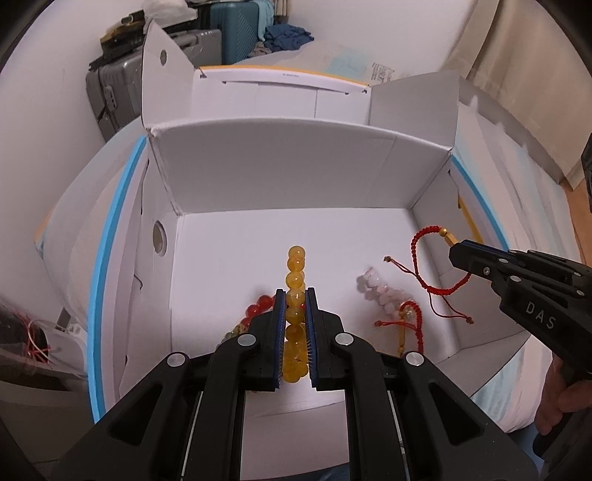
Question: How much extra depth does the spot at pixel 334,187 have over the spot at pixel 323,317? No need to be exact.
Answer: The spot at pixel 334,187 sits 16 cm further back.

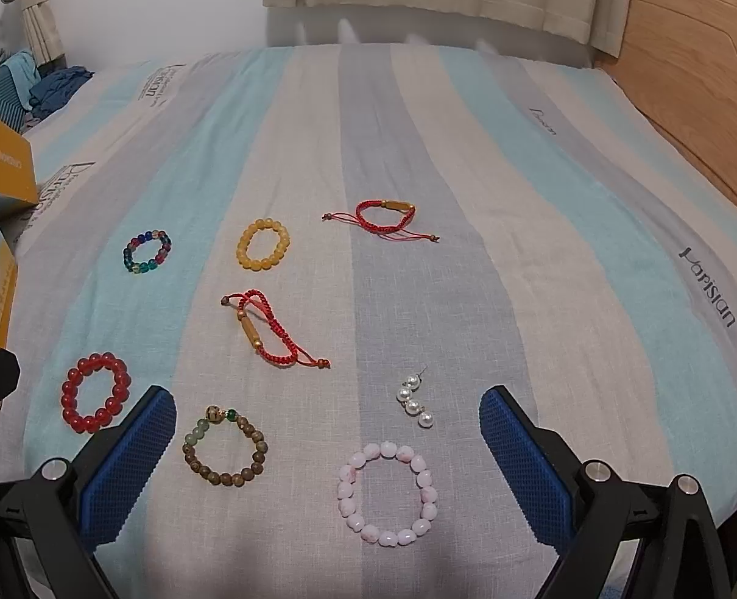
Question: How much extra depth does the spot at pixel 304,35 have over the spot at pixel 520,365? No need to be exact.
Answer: The spot at pixel 304,35 sits 70 cm further back.

